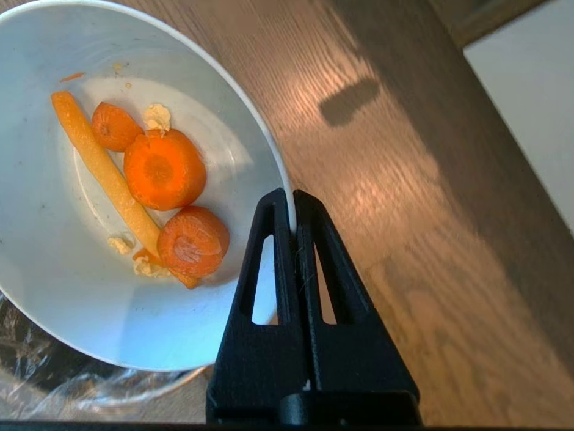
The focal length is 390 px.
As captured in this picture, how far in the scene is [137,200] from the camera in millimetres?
153

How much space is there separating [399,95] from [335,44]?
0.11 metres

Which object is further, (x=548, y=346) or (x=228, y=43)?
(x=548, y=346)

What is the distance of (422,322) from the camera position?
55.7cm

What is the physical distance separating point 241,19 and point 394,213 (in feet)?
1.06

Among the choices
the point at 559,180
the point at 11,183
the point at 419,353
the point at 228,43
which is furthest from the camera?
the point at 419,353

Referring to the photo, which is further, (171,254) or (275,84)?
(275,84)

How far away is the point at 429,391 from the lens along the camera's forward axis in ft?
1.87

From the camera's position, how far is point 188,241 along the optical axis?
0.485 ft

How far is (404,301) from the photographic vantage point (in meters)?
0.55

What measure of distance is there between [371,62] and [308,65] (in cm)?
8.1

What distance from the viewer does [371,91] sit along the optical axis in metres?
0.52

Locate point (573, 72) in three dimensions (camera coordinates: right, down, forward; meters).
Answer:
(0.202, -0.101, 0.291)

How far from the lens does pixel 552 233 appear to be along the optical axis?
54.5cm

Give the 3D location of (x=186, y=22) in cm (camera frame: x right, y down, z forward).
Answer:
(-13.2, -25.2, 50.7)

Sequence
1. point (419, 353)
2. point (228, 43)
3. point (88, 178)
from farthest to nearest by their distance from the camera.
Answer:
point (419, 353), point (228, 43), point (88, 178)

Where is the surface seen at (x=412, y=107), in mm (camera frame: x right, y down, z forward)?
(162, -140, 522)

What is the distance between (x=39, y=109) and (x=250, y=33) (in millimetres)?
418

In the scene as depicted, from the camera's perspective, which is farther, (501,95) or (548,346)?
(548,346)

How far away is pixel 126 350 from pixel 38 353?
140 millimetres

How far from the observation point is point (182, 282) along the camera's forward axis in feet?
0.53

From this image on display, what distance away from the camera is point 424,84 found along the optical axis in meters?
0.52

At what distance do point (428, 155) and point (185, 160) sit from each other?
451mm
